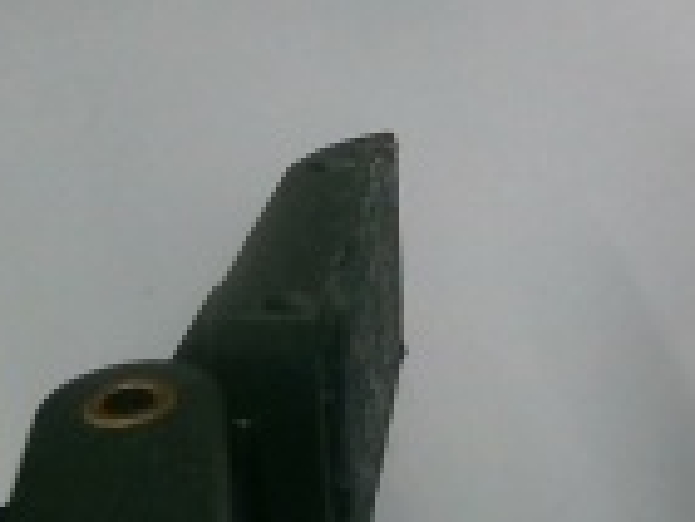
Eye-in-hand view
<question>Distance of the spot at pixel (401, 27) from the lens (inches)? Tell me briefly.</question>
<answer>8.1 in.</answer>
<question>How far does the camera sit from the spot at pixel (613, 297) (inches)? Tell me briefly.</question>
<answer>Approximately 6.6 in.</answer>
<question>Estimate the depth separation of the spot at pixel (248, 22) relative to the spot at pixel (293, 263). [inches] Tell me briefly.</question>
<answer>Estimated 5.3 in.</answer>
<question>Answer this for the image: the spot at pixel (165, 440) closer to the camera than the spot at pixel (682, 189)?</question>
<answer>yes</answer>
